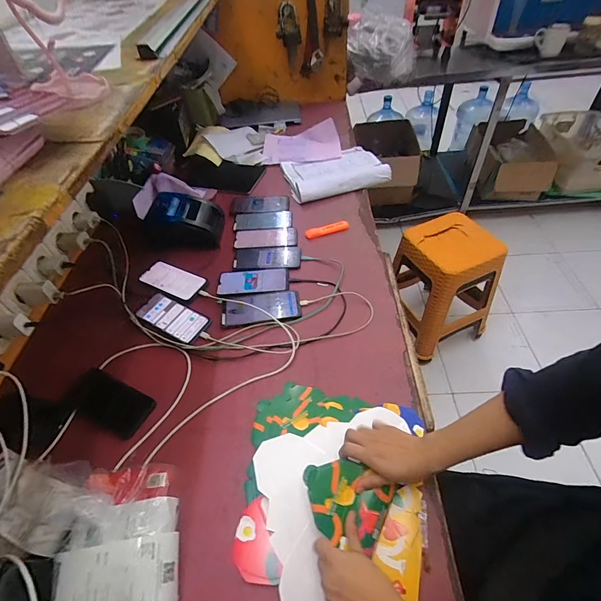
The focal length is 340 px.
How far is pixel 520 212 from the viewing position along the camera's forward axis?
232.3 centimetres

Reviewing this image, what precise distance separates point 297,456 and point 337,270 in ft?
1.485

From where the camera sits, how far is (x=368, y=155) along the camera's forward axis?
117.1 centimetres

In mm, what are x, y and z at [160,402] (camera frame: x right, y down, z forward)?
(-255, 186, 625)

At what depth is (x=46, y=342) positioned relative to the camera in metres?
0.677

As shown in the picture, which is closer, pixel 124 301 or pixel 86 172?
pixel 86 172

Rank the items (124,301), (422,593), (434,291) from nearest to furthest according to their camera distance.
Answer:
(422,593)
(124,301)
(434,291)

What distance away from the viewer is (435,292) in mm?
1319

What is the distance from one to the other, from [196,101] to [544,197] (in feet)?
7.248

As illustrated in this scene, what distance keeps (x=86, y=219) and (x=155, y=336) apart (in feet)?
1.242

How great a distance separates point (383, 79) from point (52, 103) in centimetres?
157.4

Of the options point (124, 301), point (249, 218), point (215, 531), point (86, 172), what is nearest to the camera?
point (86, 172)

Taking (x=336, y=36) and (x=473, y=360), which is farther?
(x=473, y=360)

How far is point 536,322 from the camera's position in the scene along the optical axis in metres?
1.862

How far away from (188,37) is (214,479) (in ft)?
2.632

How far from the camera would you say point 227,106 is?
144.1cm

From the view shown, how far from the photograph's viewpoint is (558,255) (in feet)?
7.107

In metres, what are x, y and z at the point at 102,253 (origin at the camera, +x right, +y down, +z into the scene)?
(-0.463, -0.108, 0.797)

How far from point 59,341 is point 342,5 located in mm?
1531

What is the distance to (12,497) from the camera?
0.474m

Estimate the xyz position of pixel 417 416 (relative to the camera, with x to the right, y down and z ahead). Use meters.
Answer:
(0.197, 0.196, 0.576)

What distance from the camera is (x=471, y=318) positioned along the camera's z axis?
146.0 centimetres

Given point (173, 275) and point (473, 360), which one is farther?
point (473, 360)
